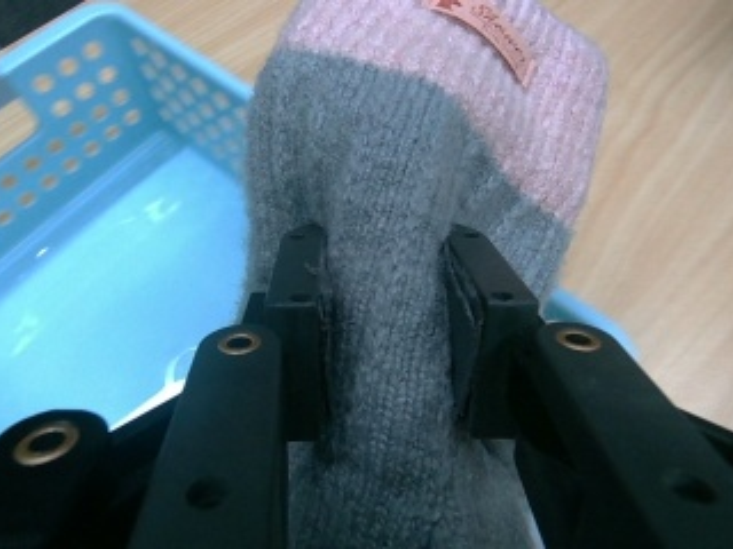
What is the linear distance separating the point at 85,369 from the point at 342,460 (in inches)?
8.11

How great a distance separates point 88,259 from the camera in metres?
0.267

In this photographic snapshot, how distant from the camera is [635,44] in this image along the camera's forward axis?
1.180 ft

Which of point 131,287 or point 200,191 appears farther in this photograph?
point 200,191

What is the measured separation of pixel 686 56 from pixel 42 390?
1.488ft

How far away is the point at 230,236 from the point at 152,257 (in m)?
0.044

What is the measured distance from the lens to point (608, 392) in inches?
2.52

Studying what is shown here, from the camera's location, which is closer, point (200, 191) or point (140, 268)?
point (140, 268)

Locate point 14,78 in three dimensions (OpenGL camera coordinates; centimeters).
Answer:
(-16.4, 9.2, -22.3)

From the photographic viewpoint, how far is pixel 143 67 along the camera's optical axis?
26.1cm

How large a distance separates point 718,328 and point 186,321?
27.7 centimetres

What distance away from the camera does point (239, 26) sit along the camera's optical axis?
359 millimetres

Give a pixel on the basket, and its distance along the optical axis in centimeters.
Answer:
(33, 273), 26.2 centimeters

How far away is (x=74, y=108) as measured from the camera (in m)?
0.252

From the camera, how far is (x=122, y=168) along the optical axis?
0.956 feet

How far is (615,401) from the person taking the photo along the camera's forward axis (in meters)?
0.063

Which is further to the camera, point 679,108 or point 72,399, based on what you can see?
point 679,108

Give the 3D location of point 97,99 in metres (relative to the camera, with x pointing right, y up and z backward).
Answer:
(-0.145, 0.095, -0.260)
